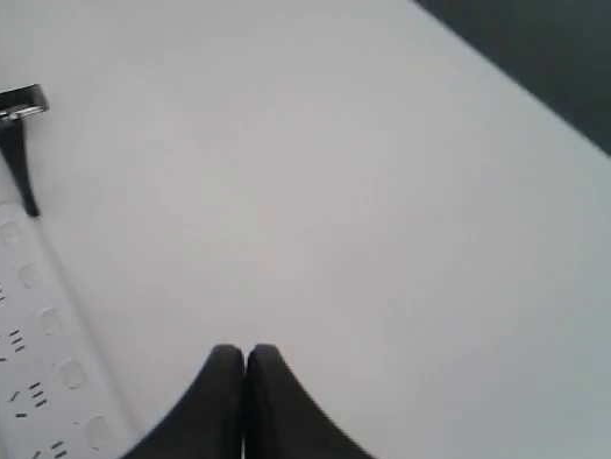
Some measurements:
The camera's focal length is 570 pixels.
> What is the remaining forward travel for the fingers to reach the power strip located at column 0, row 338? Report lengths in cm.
Around 25 cm
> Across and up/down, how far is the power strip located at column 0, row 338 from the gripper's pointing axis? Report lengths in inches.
Left: 6 in; down: 5 in
